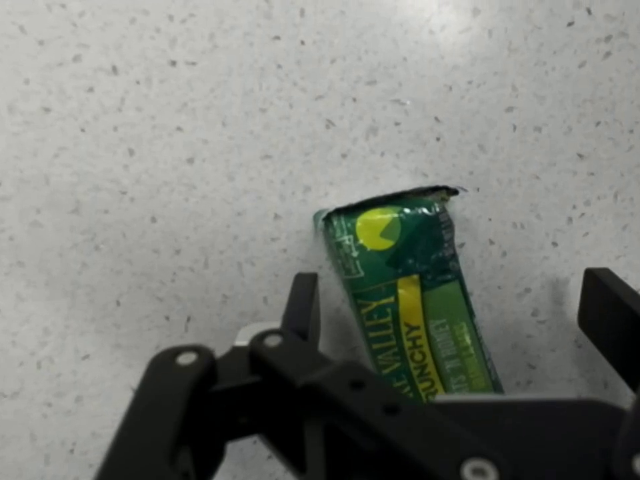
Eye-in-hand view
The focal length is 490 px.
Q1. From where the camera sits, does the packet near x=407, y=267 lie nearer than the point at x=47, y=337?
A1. yes

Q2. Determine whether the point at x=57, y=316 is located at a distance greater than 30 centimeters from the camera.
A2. no

